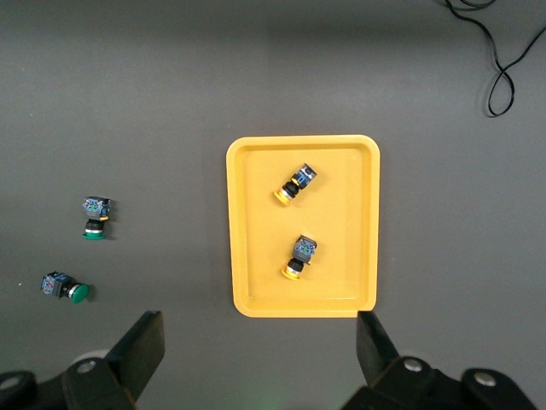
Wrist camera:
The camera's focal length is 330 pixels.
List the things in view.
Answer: A yellow tray, four small dark objects with yellow or green ends, a black cable and black gripper fingers are in view.
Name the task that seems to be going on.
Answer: Sorting small objects into a tray
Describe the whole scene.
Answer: A yellow tray sits on a plain grey surface with two small dark objects with yellow ends inside it. Two similar objects with green ends lie on the surface to the left of the tray. Black gripper fingers show at the bottom, and a thin black cable is at the top right.
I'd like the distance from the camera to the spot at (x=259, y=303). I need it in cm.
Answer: 63.6
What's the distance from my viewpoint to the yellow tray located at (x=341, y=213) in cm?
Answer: 61.0
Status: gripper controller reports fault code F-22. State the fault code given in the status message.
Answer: The fault code is F-22.
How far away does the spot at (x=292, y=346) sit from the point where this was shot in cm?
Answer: 66.2
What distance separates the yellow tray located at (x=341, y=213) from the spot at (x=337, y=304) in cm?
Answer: 17.3
